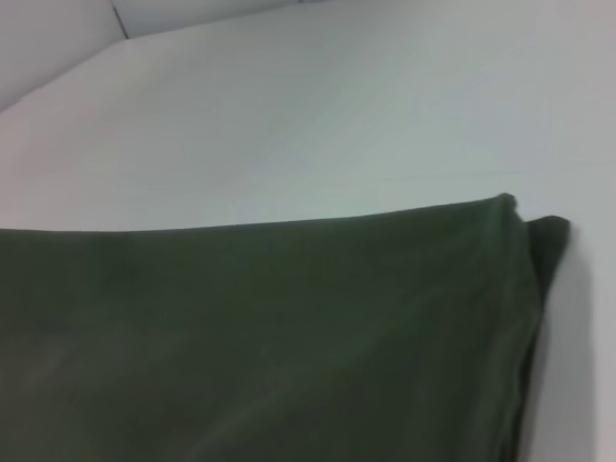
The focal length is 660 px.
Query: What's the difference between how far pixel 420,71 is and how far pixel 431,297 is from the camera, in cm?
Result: Roughly 31 centimetres
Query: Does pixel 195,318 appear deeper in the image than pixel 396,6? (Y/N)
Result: N
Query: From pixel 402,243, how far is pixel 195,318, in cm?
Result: Roughly 13 centimetres
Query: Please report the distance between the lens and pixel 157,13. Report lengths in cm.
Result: Roughly 114 centimetres
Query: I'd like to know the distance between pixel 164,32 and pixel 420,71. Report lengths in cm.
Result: Roughly 66 centimetres
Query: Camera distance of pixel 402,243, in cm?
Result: Roughly 38 centimetres
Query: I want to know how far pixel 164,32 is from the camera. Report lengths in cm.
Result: Roughly 116 centimetres
